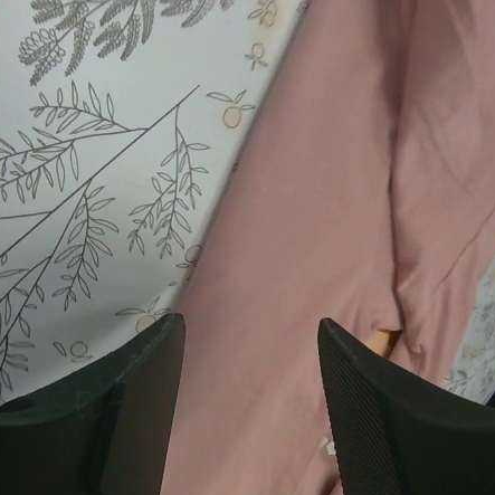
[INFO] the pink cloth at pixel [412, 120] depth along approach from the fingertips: 12 cm
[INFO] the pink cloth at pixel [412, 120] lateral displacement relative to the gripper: Right 8 cm
